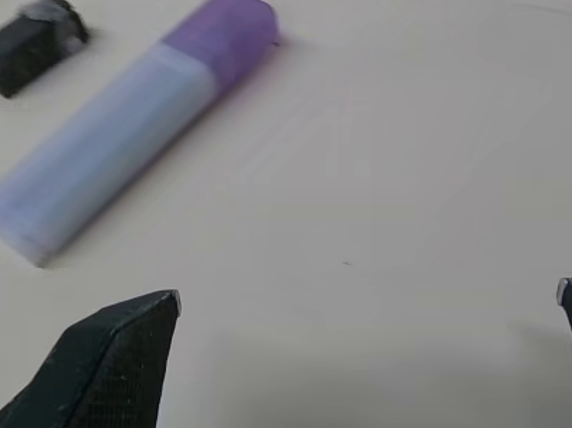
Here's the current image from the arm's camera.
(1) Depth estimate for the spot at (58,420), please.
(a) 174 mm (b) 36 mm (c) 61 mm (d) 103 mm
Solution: (c)
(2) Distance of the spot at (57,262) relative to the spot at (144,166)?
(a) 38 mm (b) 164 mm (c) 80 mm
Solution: (a)
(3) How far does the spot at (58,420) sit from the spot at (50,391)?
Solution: 5 mm
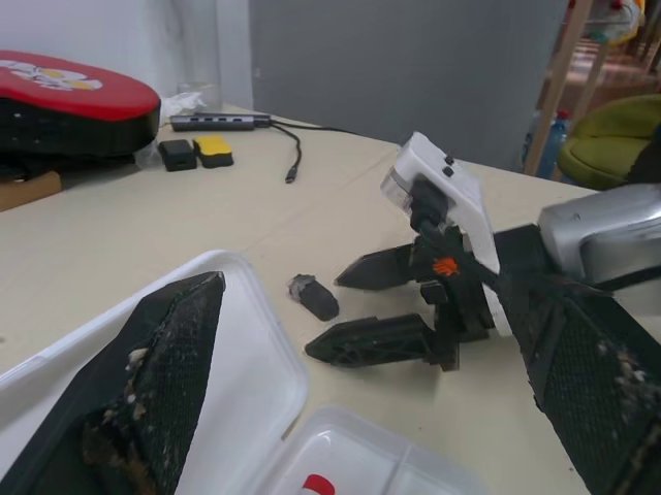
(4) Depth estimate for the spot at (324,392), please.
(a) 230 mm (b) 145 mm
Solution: (a)
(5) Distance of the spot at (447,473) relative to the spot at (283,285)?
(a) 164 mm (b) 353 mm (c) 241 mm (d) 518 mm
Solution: (a)
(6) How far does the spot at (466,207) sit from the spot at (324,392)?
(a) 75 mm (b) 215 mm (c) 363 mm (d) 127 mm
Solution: (d)
